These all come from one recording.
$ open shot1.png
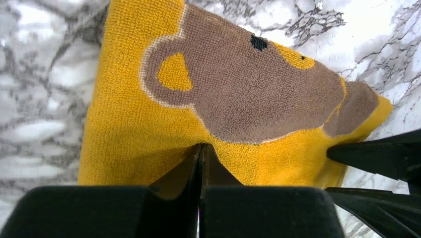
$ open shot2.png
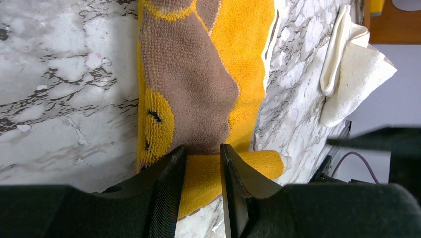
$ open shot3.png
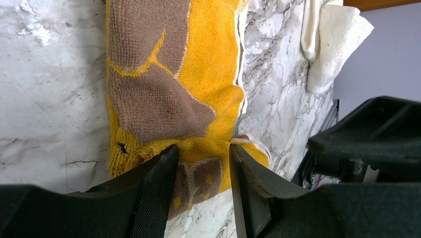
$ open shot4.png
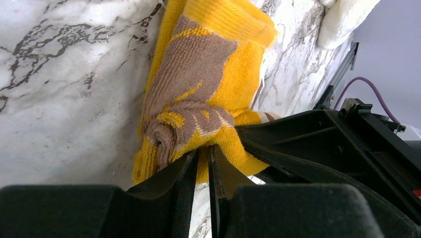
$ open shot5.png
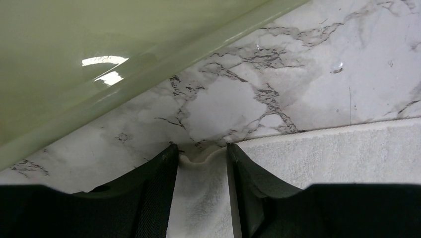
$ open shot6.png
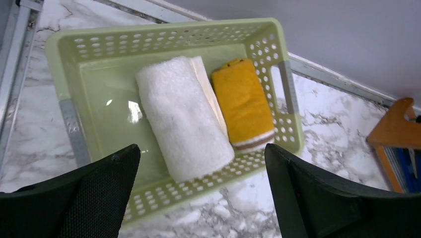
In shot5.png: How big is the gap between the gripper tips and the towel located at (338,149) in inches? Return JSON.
{"result_in": 4.4}
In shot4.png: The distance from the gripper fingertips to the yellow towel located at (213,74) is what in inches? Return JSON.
{"result_in": 2.0}
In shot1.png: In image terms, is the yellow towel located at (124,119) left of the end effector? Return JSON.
{"result": true}
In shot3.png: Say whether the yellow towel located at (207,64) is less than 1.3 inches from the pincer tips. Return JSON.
{"result": false}
